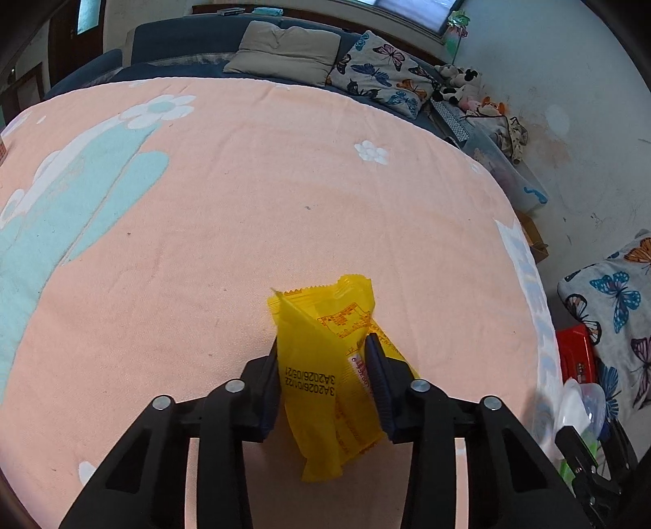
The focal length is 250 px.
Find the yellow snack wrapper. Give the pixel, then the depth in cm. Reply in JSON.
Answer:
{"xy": [326, 379], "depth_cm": 9.1}

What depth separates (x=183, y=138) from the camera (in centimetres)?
17.9

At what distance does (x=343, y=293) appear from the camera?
0.431 ft

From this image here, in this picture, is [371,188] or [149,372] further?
[371,188]

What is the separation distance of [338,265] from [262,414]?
0.109 metres

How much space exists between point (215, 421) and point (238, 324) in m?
0.069

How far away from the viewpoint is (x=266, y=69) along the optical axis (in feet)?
3.215

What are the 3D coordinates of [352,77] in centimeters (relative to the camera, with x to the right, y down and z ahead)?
(15.9, -114.6, 110.1)

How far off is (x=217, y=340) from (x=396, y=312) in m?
0.109

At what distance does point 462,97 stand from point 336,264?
65.82 inches

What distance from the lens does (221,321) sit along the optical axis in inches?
4.83

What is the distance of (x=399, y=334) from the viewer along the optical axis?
150 millimetres

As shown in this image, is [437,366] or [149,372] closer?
[149,372]

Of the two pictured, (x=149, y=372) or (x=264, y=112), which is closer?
(x=149, y=372)

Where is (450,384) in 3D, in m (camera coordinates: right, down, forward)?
(0.085, 0.072, 0.143)

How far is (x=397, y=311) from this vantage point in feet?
0.518

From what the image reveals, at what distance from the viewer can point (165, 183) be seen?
0.497 ft

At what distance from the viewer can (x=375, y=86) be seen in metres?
1.114

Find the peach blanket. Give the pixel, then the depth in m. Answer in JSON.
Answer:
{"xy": [244, 212], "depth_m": 0.159}
